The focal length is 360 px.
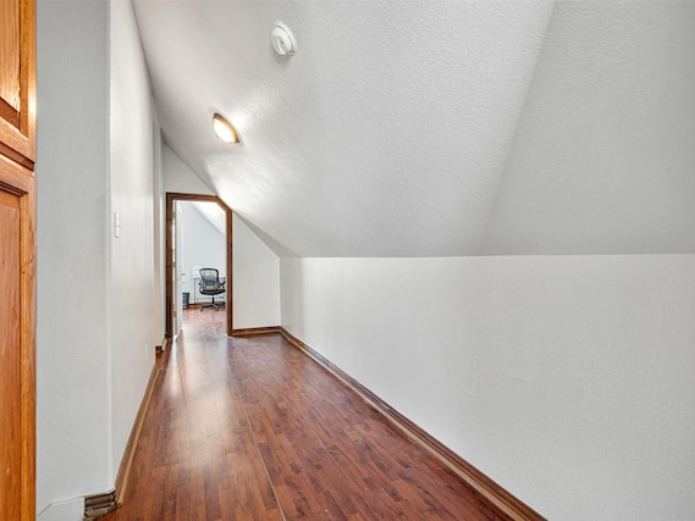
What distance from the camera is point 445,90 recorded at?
1.10 m

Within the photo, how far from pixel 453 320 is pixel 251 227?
3442 mm

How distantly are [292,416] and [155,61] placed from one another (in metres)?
2.74

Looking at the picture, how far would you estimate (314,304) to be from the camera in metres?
3.65

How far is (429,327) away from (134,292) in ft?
5.74

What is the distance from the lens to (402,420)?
7.03 feet

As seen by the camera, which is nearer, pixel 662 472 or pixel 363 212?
pixel 662 472

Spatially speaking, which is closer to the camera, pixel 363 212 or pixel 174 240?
pixel 363 212

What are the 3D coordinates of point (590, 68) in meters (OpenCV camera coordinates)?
(0.55, -0.44, 0.82)

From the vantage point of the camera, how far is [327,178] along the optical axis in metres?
1.98

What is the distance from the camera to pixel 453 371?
1.75m

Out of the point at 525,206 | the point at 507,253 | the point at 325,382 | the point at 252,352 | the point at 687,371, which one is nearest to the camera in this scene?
the point at 687,371

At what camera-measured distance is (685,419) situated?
3.08 ft

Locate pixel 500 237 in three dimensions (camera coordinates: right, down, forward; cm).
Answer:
(59, -9, 138)

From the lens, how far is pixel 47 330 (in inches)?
55.1

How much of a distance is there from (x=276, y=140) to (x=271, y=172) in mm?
448

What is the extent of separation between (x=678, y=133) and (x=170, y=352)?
4.32 m

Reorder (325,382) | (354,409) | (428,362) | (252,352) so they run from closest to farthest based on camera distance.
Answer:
(428,362) < (354,409) < (325,382) < (252,352)

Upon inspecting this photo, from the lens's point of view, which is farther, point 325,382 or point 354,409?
point 325,382

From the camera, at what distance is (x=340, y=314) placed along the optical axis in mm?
3068

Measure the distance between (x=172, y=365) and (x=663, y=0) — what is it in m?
3.89

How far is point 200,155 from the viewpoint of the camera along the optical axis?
11.7 ft

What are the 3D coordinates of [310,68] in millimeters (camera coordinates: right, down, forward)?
(-149, -779, 1447)
